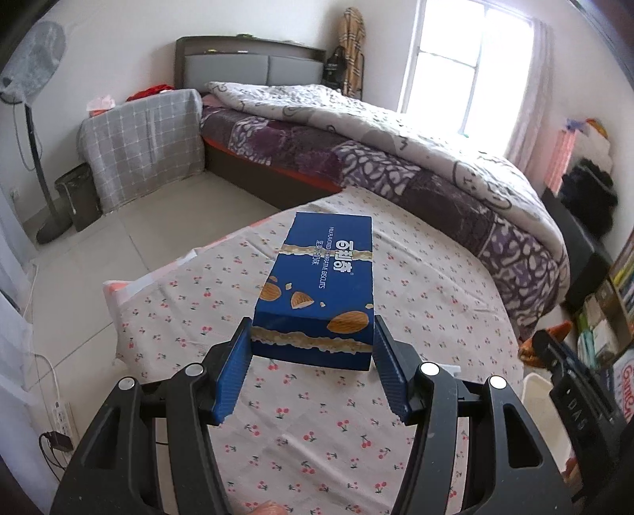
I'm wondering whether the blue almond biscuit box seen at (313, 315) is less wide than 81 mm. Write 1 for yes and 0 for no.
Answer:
1
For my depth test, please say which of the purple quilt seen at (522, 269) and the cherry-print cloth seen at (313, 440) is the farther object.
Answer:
The purple quilt is farther.
